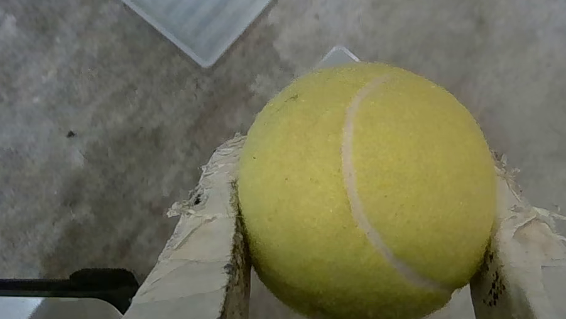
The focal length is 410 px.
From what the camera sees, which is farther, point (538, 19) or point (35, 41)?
point (35, 41)

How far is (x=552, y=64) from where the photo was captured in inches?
23.78

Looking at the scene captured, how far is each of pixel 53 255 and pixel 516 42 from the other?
80.4 centimetres

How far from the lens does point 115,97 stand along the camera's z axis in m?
0.691

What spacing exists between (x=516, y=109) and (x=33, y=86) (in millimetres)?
785

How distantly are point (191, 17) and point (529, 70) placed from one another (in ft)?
1.818

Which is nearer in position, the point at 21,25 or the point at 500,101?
the point at 500,101

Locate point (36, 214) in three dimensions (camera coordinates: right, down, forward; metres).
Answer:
(-0.388, 0.089, 0.672)

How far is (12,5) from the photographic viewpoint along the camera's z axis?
75.1 centimetres

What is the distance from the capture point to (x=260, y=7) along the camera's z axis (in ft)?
2.242

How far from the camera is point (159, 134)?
0.668 m

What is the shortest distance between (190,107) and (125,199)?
17.7 centimetres

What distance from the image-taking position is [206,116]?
663 mm

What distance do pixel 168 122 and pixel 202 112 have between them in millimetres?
58

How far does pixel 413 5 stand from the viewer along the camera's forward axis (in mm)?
651

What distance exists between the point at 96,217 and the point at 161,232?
0.109m

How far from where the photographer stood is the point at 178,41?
2.234 feet

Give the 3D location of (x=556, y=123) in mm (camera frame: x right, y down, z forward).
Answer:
(421, -57, 587)

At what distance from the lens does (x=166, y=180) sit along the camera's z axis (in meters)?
0.652

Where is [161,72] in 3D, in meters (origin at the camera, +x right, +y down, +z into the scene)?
(-0.198, -0.142, 0.688)
